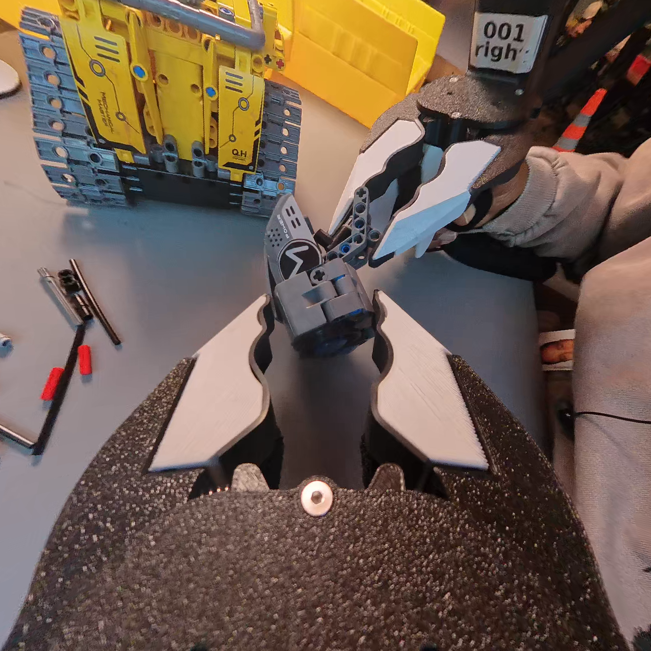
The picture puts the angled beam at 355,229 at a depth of 14.4 cm.
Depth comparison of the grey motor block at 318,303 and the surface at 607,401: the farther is the surface at 607,401.
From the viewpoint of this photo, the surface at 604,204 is 26.9 cm away.
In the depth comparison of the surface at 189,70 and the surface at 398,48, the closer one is the surface at 189,70.
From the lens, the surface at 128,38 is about 13.4 cm away.
